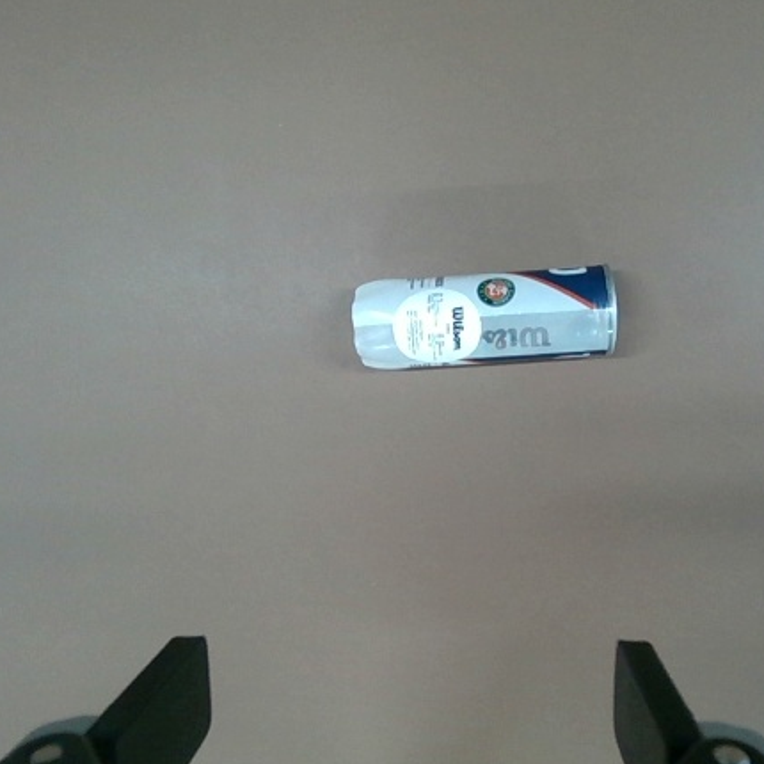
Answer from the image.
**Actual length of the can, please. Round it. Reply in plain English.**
around 21 centimetres

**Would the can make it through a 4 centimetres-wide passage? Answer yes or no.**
No.

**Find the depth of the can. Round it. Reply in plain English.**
55 centimetres or so.

